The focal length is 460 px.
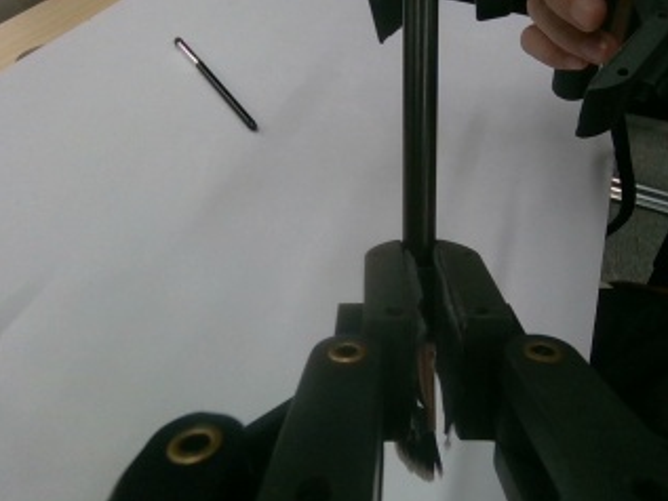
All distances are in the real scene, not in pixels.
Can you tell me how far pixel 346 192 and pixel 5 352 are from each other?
0.214 meters

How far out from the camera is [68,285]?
0.915 ft

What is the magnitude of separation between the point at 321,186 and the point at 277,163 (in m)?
0.040

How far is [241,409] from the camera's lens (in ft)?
0.762

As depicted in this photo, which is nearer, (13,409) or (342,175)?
(13,409)

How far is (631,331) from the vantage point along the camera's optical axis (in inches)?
11.93

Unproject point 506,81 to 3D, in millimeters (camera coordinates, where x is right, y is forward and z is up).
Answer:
(156, 399, 153)

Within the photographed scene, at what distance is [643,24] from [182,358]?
25.0cm

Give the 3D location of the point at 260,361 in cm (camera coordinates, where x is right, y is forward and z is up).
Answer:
(-3.9, 24.8, -5.9)

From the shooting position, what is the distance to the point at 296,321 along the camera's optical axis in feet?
0.859

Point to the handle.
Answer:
[418,125]

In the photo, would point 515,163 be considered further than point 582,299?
Yes

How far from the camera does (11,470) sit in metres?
0.219

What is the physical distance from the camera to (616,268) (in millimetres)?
1128

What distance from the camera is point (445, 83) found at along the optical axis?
1.299 ft

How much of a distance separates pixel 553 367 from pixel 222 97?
0.374 meters

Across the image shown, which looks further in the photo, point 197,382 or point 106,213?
point 106,213

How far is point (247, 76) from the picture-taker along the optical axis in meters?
0.405
